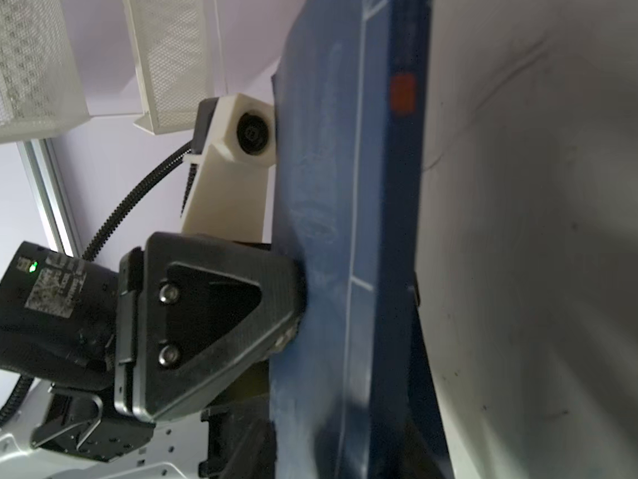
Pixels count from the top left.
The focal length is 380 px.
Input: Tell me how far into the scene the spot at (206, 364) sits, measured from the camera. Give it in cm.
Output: Around 14 centimetres.
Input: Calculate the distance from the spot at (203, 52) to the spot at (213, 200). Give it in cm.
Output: Approximately 31 centimetres.
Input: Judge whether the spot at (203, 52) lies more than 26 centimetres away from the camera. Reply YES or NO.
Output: YES
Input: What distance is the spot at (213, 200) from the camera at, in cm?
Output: Somewhere near 18 centimetres.
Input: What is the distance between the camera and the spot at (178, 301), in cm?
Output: That's 15 centimetres.
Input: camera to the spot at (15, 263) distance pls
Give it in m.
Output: About 0.19 metres.
